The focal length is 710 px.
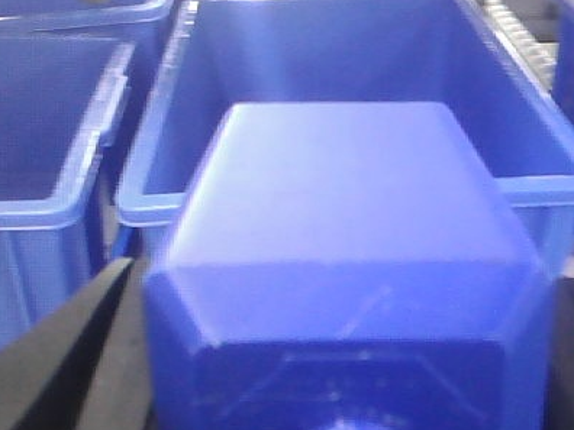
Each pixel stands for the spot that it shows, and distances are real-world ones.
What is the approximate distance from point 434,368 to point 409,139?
0.161ft

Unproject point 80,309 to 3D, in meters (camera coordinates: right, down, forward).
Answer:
(-0.028, 0.013, 0.100)

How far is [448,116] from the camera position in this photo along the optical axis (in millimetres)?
124

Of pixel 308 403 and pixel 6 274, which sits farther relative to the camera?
pixel 6 274

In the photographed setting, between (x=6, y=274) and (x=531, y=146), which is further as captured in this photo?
(x=531, y=146)

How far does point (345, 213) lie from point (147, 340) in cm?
2.8

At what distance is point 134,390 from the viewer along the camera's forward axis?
0.09m

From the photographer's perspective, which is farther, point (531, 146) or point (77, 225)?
point (531, 146)

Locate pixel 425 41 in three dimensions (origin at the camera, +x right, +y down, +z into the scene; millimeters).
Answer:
(169, -212, 855)

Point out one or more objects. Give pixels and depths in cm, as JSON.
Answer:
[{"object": "open bin", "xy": [358, 64], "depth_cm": 87.0}]

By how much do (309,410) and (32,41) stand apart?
0.73m

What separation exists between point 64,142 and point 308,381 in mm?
750

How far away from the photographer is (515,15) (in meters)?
1.30

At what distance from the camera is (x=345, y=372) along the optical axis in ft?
0.23

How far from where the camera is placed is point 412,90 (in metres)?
0.89

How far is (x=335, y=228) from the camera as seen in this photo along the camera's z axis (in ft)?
0.28

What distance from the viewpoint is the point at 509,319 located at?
0.07 meters

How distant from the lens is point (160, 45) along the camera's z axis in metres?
0.77
